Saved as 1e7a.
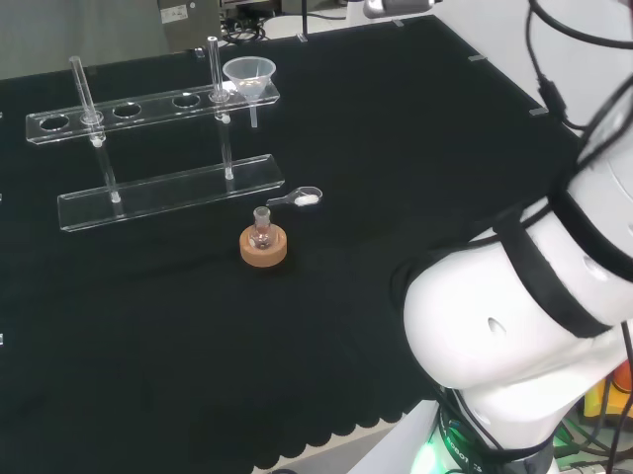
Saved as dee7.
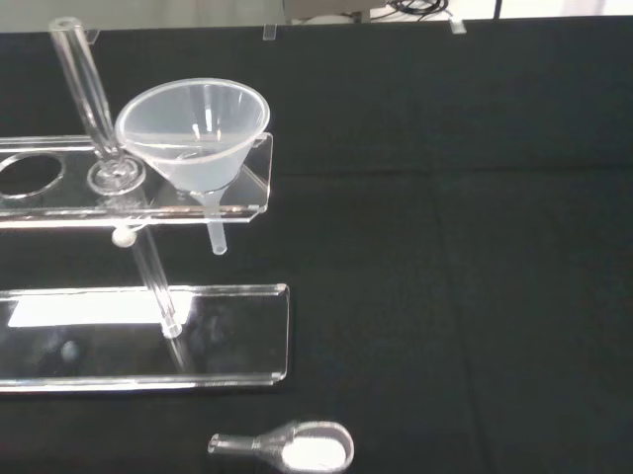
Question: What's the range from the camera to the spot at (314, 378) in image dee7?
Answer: The spot at (314, 378) in image dee7 sits about 493 mm away.

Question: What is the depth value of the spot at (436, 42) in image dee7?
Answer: I'd say 852 mm.

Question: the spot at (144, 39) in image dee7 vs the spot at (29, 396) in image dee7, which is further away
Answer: The spot at (144, 39) in image dee7, by depth.

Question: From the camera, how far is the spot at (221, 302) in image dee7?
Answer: Close to 546 mm.

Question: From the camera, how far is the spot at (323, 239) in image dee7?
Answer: That's 598 mm.

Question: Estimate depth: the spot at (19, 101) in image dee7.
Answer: The camera is 767 mm from the spot at (19, 101) in image dee7.

